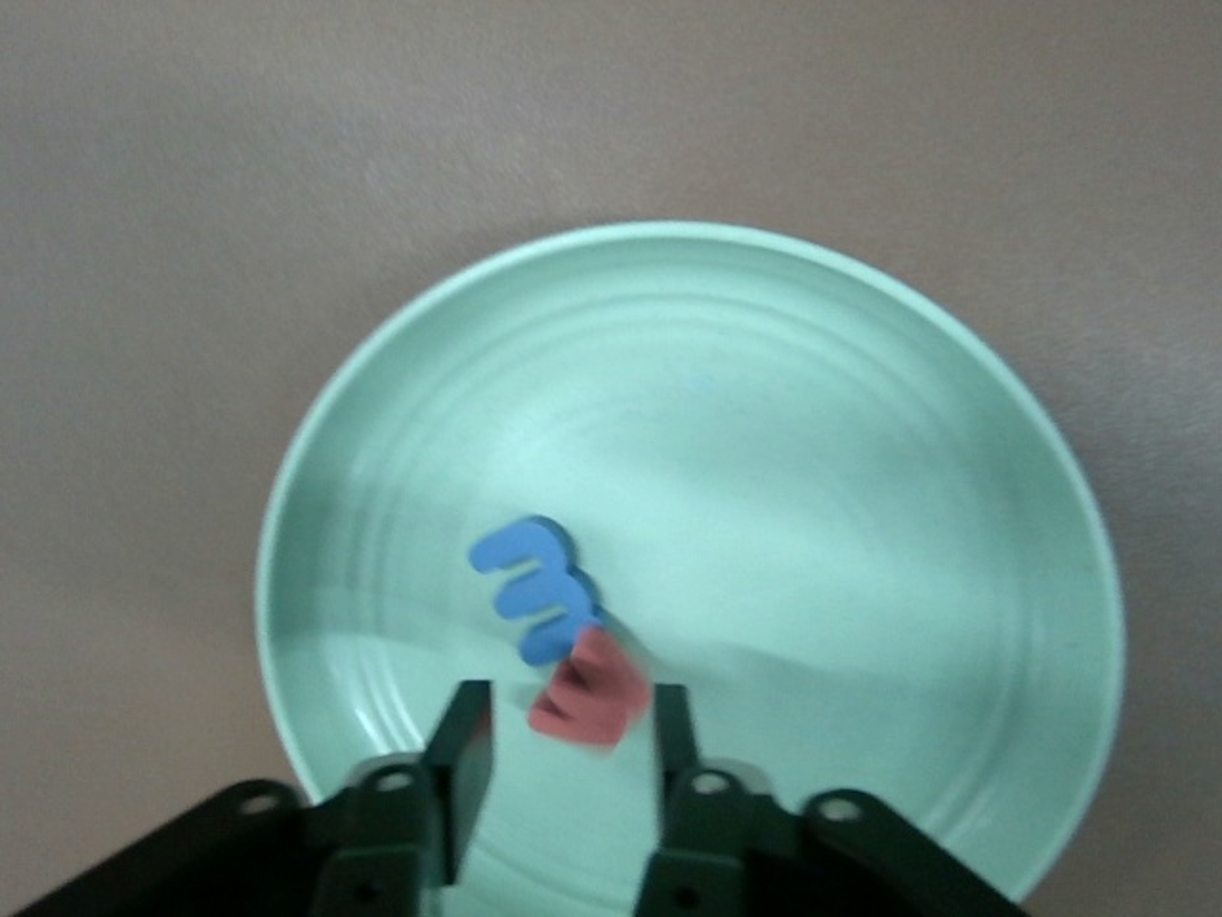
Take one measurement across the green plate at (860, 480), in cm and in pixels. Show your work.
Actual span ≈ 19.2 cm
Opposite edges: (258, 584), (1112, 551)
Apparent span = √((1112 − 258)² + (584 − 551)²) = 855 px
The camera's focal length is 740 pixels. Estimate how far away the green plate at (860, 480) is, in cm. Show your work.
Depth = focal length × actual span ÷ apparent span = 740 × 19.2 ÷ 855 = 16.6 cm
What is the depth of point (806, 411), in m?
0.175
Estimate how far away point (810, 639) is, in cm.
18.7
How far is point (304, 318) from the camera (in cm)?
19.3
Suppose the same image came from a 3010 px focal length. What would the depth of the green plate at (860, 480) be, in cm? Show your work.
Depth = focal length × actual span ÷ apparent span = 3010 × 19.2 ÷ 855 = 67.6 cm
